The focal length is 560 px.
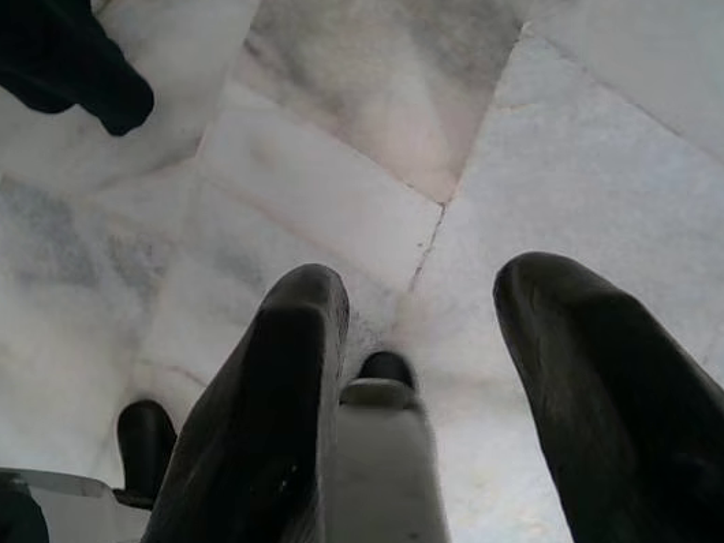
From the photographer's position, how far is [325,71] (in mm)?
667

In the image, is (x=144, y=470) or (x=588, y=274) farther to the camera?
(x=144, y=470)

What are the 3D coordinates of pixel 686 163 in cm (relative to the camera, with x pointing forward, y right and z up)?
(63.4, 36.5, 12.3)

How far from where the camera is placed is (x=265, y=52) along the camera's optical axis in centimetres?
67.4

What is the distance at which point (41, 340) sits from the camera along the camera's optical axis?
687mm

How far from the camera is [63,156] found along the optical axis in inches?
27.25

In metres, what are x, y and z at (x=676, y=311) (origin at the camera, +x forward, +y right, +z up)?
(0.631, 0.349, -0.044)

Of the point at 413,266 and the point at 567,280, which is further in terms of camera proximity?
the point at 413,266

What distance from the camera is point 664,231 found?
0.634 meters

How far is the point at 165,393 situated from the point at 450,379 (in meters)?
0.339

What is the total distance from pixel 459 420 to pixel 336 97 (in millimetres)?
405

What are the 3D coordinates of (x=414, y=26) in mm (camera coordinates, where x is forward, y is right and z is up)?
(660, 63, 295)

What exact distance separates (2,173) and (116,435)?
1.219 feet

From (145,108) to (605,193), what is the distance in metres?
0.520

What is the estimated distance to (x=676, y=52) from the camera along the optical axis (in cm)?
63.9

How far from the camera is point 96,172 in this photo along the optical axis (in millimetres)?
687

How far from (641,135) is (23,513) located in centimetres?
67.7

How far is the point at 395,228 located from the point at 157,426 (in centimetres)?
36.2

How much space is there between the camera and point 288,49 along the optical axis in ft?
2.204

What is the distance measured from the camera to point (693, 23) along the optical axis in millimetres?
639
